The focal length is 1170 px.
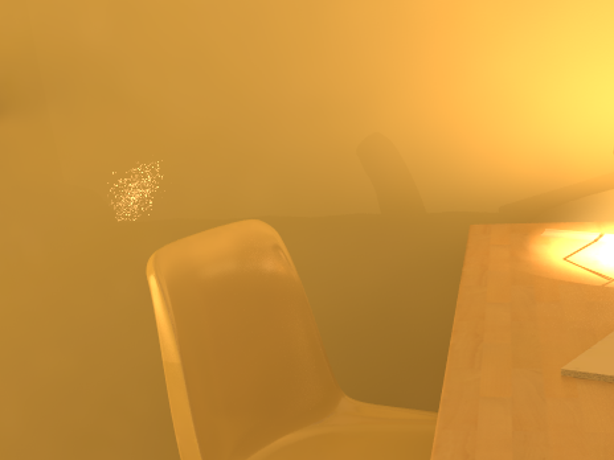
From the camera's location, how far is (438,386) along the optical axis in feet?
7.79

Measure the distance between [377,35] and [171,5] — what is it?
0.42 metres

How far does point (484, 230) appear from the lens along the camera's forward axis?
6.97ft

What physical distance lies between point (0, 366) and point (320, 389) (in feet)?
2.77

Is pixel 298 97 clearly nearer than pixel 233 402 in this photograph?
No

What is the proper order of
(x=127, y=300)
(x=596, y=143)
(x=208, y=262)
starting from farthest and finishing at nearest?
(x=127, y=300) > (x=596, y=143) > (x=208, y=262)

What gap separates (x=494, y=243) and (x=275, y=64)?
598 millimetres

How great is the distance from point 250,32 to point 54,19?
0.41m

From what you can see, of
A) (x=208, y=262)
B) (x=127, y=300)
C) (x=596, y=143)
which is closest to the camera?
(x=208, y=262)

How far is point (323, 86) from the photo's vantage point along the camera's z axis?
2.30m

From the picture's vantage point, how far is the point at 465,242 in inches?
90.9

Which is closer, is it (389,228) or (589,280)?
(589,280)

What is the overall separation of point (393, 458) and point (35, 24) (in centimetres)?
116

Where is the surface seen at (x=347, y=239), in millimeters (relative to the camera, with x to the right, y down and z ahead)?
(80, 20, 2349)

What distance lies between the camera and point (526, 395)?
1.22 meters

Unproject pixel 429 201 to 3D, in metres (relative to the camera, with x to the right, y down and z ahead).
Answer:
(0.24, -0.06, 2.31)

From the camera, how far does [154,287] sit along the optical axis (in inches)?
68.0

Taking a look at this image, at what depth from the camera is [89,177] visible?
241 cm

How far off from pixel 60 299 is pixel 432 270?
2.58ft

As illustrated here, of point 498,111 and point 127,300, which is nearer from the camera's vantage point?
point 498,111

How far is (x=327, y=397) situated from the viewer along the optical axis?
6.70 ft

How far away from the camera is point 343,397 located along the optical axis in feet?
6.73

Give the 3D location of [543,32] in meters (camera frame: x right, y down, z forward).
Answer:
(0.44, -0.37, 2.21)
